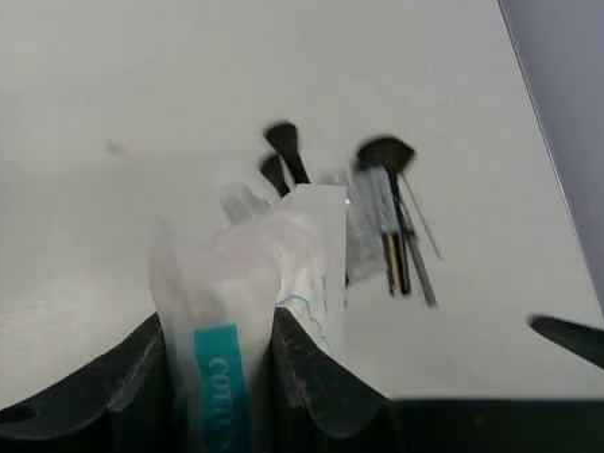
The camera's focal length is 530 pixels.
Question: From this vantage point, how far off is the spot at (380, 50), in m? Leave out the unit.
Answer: 0.696

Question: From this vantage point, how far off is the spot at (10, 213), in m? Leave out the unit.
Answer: 0.429

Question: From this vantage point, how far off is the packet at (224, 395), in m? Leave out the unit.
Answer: 0.113

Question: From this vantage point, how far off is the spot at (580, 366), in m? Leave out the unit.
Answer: 0.731

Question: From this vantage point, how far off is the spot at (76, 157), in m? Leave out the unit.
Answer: 0.470

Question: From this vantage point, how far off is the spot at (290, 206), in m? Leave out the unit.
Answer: 0.185

